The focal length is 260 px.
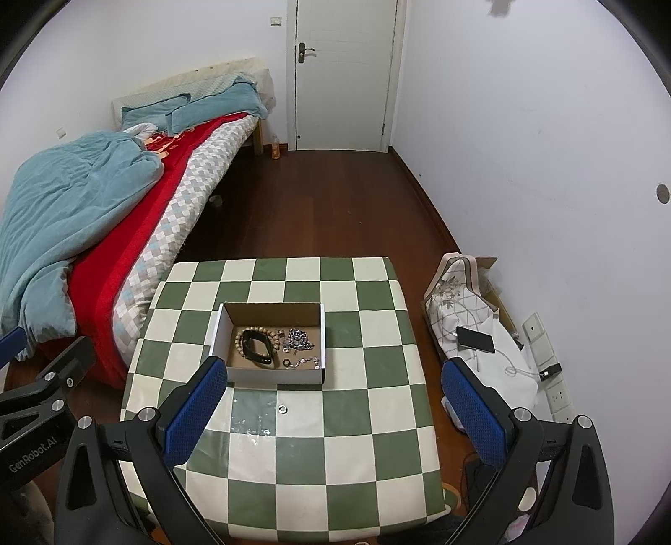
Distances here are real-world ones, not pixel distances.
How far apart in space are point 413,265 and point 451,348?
581 mm

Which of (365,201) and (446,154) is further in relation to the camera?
(365,201)

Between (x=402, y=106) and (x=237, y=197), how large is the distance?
154.2 cm

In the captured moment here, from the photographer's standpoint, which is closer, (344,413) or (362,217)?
(344,413)

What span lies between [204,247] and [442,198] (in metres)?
1.391

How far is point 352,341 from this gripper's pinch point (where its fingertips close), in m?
0.357

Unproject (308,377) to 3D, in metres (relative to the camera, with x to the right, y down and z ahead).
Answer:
(-0.040, 0.145, 0.389)

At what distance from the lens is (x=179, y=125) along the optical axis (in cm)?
137.7

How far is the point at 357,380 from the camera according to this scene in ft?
1.402

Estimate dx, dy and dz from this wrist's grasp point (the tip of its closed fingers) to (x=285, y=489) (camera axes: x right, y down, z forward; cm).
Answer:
(-7.4, 27.5, 16.9)

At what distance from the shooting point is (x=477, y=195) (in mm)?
1024

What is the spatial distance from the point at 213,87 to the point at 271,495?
2474 mm

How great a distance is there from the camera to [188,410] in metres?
0.074

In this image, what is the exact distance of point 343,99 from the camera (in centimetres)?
182.6

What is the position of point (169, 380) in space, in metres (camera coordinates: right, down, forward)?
(-0.309, 0.180, 0.394)

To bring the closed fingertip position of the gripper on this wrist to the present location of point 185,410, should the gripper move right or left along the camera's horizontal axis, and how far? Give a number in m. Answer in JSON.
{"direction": "left", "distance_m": 0.053}

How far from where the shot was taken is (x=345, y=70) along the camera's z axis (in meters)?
1.611

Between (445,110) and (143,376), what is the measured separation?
174.9 centimetres

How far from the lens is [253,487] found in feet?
0.965

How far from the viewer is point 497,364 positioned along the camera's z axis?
2.233ft

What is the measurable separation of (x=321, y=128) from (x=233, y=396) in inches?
90.73

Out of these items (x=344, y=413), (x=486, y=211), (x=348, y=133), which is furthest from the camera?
(x=348, y=133)

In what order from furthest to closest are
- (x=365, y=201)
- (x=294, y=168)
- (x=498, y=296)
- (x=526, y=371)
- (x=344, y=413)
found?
1. (x=294, y=168)
2. (x=365, y=201)
3. (x=498, y=296)
4. (x=526, y=371)
5. (x=344, y=413)

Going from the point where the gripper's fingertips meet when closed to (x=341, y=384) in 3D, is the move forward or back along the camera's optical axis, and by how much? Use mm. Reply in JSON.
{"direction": "forward", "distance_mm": 293}

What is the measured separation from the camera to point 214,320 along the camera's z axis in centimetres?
49.0

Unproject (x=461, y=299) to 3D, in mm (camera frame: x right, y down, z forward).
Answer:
(471, 52, 875)

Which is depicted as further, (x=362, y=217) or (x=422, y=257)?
(x=362, y=217)
